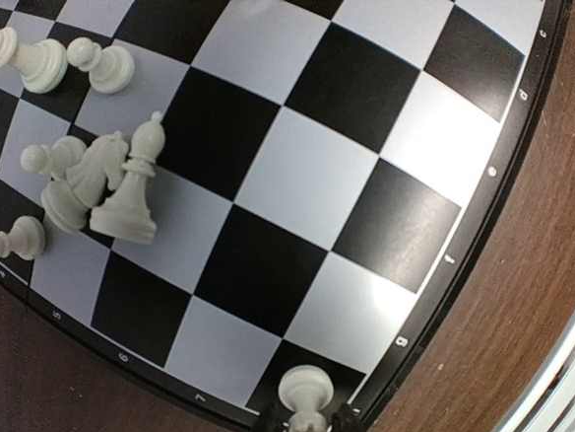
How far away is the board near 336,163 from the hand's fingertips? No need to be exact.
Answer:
~0.08 meters.
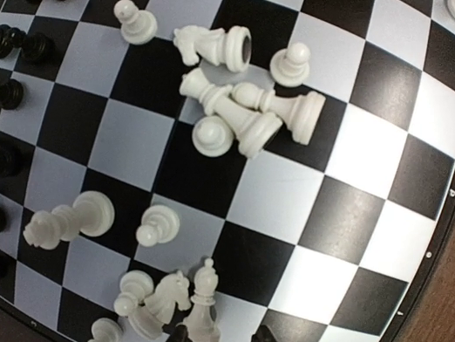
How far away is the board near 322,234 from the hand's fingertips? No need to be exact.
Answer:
~0.06 meters.
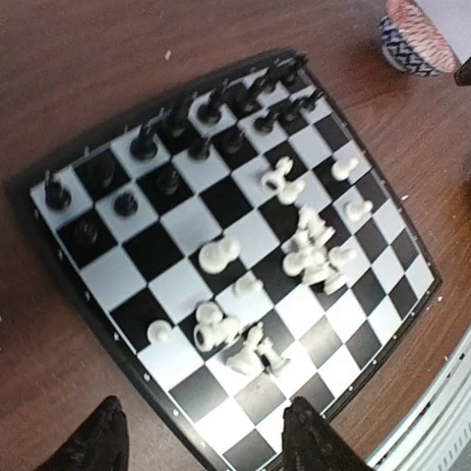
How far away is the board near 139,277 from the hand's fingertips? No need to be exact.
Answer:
~0.13 meters.
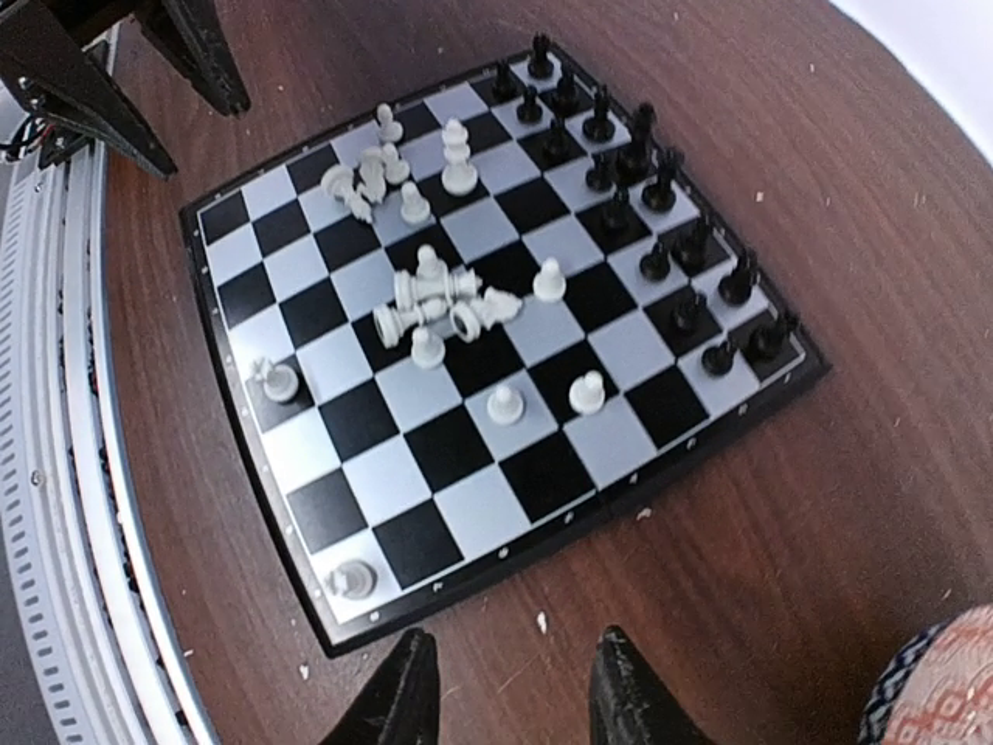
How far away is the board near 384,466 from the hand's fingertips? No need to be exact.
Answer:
~0.15 meters.
